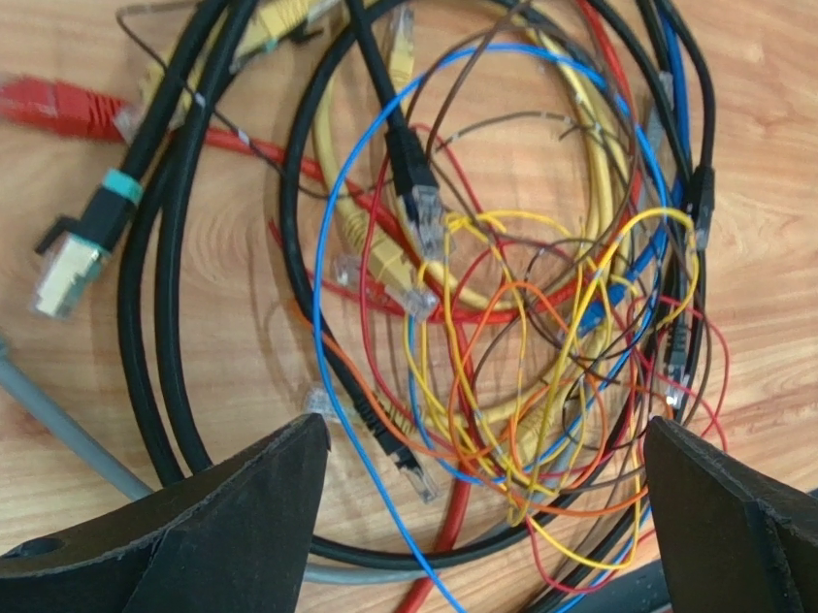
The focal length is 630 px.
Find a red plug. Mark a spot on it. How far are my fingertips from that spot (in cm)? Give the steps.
Where the fingertips would meet: at (485, 435), depth ≈ 14.9 cm
Red plug: at (49, 105), depth ≈ 17.4 cm
Forward = object depth - fingertip depth = 17.4 - 14.9 = 2.5 cm
Right of the fingertips ≈ -12.2 cm
Down from the fingertips ≈ -8.9 cm
Distance = √(forward² + right² + down²) = √(2.5² + (-12.2)² + (-8.9)²) = 15.3 cm
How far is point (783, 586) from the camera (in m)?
0.079
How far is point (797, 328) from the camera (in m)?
0.424
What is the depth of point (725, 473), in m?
0.104
